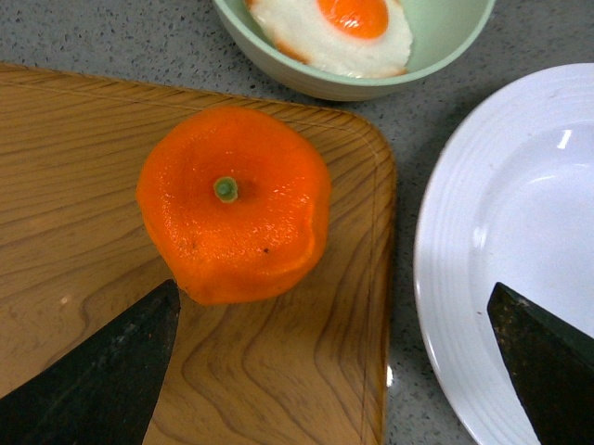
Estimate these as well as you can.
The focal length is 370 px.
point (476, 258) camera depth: 19 cm
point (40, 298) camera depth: 16 cm
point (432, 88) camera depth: 22 cm
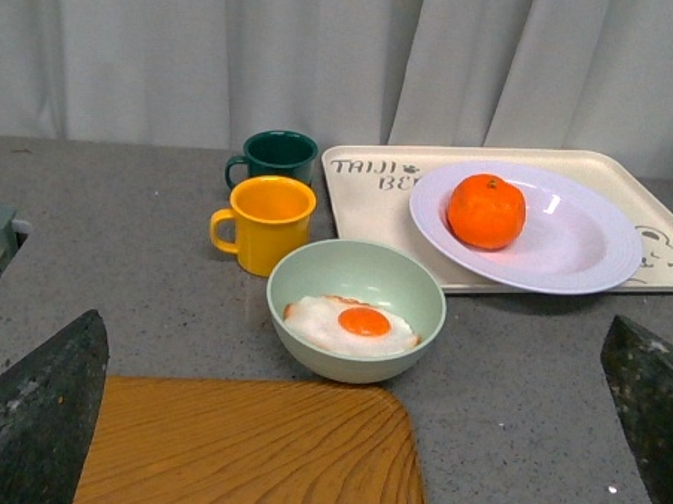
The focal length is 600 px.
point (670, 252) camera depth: 64 cm
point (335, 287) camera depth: 51 cm
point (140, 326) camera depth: 48 cm
